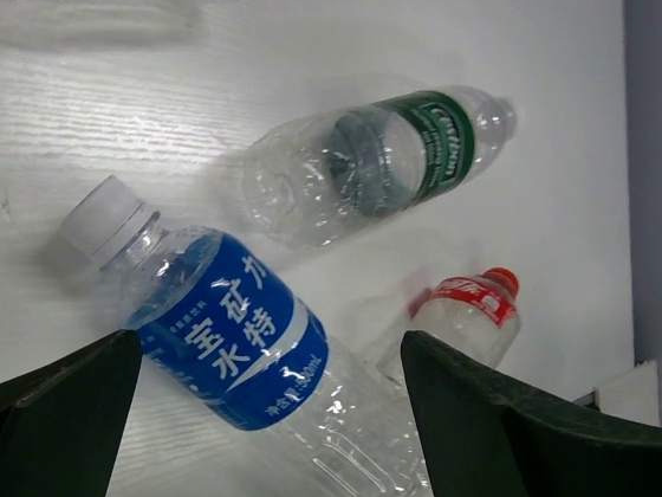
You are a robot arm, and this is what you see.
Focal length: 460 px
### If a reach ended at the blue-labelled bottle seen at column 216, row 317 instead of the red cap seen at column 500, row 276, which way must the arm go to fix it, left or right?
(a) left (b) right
b

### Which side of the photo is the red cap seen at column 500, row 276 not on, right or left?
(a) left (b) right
a

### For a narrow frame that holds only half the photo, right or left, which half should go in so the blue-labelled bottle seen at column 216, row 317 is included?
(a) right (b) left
b

